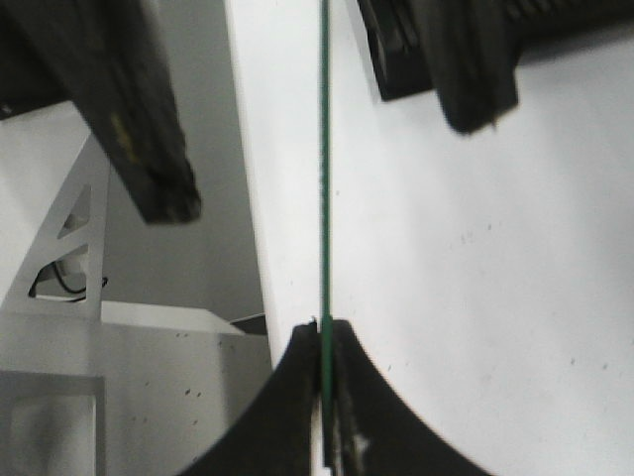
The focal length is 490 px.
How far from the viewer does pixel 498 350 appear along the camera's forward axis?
0.254 m

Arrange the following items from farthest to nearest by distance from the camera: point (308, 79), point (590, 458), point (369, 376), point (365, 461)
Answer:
1. point (308, 79)
2. point (590, 458)
3. point (369, 376)
4. point (365, 461)

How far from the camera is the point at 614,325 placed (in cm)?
24.9

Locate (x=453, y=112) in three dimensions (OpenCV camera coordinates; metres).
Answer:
(0.031, -0.025, 0.110)

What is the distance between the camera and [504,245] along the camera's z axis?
0.279 m

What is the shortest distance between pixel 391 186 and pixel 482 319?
99 millimetres

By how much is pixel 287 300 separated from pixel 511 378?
127 mm

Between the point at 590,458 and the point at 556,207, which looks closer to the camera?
the point at 590,458

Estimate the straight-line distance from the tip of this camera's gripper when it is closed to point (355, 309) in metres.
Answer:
0.165

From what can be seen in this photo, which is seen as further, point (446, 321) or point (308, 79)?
point (308, 79)

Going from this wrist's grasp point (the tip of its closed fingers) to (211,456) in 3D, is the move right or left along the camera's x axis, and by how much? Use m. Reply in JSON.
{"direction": "left", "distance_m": 0.017}

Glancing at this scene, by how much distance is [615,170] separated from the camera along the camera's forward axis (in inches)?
11.26

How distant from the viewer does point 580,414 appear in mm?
234

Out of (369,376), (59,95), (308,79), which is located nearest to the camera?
(369,376)

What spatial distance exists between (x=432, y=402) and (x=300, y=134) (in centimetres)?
19.4

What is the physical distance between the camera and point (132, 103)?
81 mm

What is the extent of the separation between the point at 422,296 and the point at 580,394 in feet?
0.288

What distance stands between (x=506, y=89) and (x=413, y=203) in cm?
20.0

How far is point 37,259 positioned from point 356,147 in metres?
0.296

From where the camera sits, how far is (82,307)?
52.0 cm

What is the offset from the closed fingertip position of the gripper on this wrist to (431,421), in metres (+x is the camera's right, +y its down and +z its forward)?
(0.056, 0.066, 0.129)

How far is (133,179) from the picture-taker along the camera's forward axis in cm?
8.5

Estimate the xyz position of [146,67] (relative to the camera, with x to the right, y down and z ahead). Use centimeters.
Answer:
(-2.9, -2.7, 8.5)

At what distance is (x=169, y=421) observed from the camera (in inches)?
23.15

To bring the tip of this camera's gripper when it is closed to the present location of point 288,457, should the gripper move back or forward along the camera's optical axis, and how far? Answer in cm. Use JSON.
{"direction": "back", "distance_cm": 5.2}

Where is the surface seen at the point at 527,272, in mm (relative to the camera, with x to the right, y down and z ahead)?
(117, 25, 270)

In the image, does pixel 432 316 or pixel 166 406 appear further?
pixel 166 406
